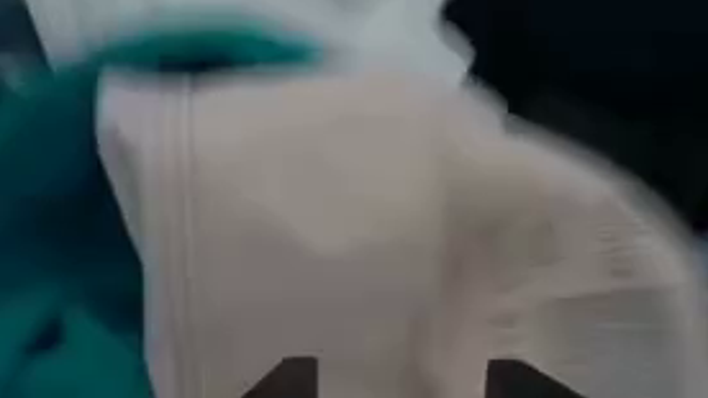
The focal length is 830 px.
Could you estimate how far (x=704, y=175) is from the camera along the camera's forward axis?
0.864 ft

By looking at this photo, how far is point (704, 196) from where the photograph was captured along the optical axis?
0.859ft

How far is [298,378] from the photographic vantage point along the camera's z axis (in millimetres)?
96

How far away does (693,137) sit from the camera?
0.890 ft

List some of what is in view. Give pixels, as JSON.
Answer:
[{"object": "white garment", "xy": [350, 222]}]

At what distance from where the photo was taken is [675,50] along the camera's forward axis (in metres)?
0.265

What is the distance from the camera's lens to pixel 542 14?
276mm

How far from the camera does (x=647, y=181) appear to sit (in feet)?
0.855
